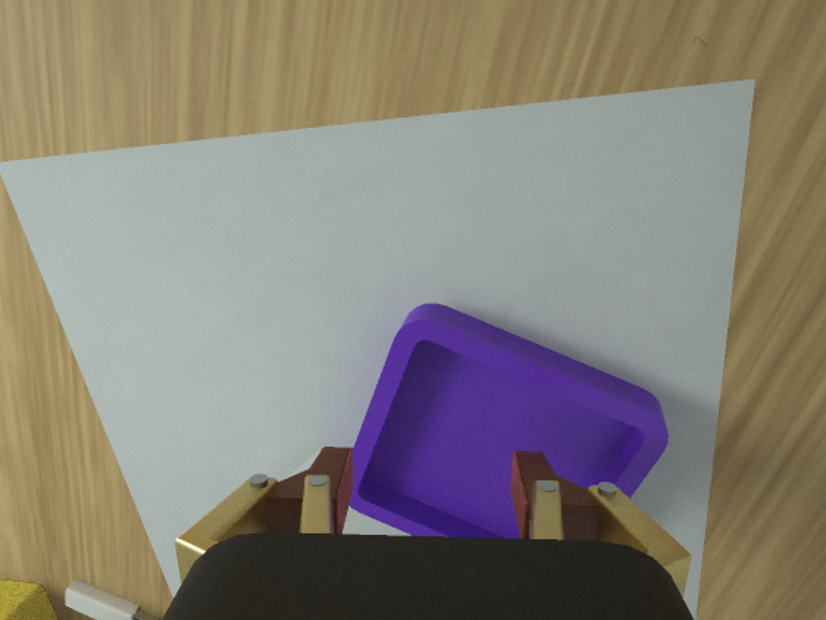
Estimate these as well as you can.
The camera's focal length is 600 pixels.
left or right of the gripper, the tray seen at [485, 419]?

Right

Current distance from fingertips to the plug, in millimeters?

230 mm

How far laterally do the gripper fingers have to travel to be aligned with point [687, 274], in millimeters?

75 mm right

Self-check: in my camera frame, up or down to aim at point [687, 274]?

Up

